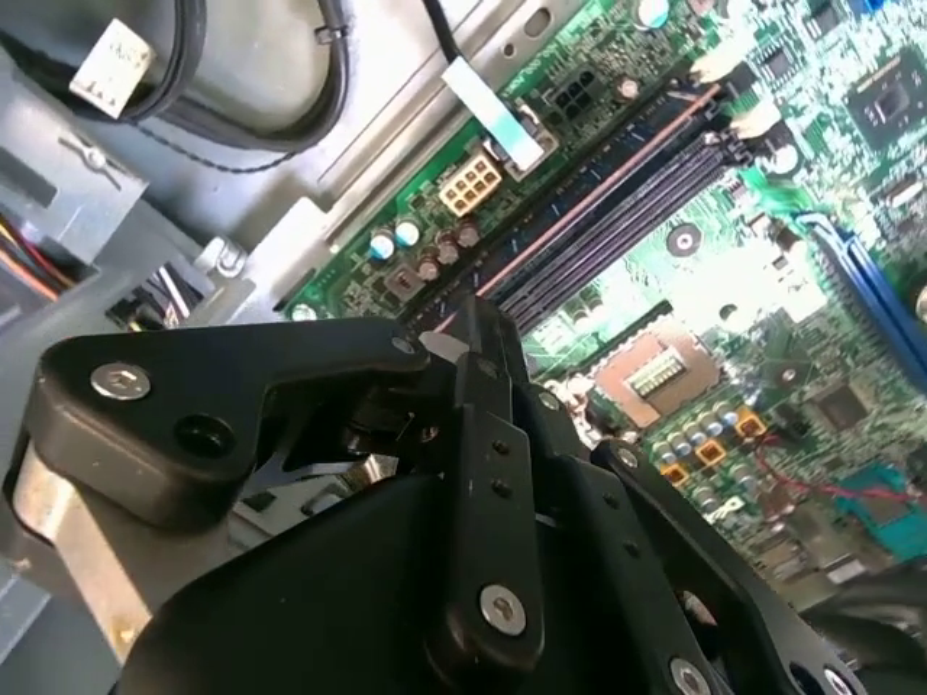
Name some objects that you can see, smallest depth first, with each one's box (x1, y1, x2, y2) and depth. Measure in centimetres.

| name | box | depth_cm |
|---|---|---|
| black cable | [0, 0, 207, 122] | 15.9 |
| black RAM slot | [403, 85, 729, 330] | 17.7 |
| black cable | [0, 0, 351, 174] | 17.8 |
| black RAM slot | [491, 136, 750, 332] | 18.5 |
| black cable | [0, 216, 77, 291] | 19.0 |
| black cable | [133, 287, 180, 324] | 19.0 |
| black cable | [802, 610, 927, 678] | 19.6 |
| black cable | [814, 562, 927, 612] | 20.2 |
| black RAM slot | [545, 300, 674, 379] | 20.9 |
| green circuit board | [287, 0, 927, 595] | 21.7 |

